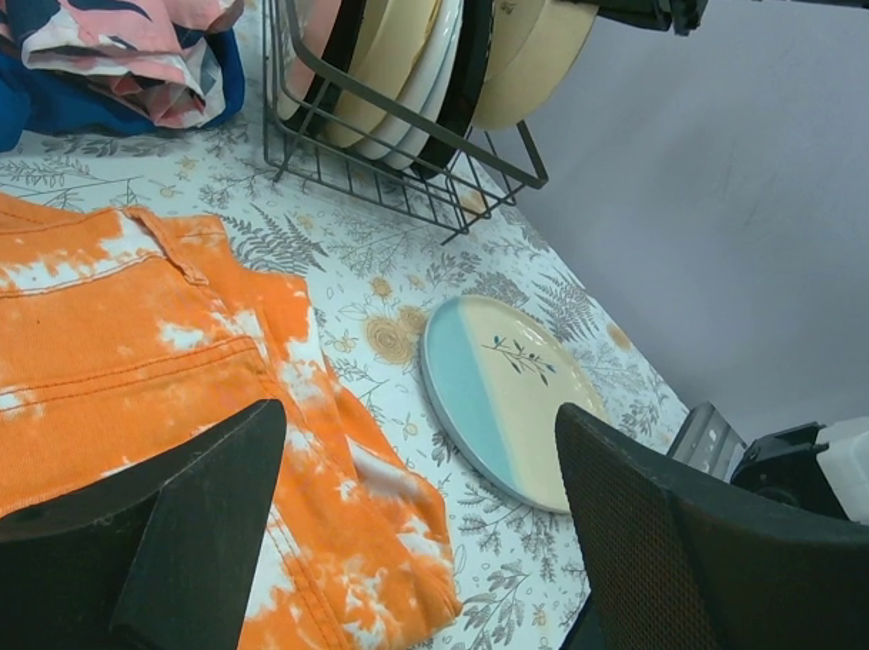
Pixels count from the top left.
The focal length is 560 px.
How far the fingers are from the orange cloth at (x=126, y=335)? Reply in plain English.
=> approx 179 mm
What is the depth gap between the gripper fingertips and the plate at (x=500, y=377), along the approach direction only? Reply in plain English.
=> Roughly 203 mm.
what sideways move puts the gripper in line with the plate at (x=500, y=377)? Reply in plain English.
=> Looks like 67 mm to the right.
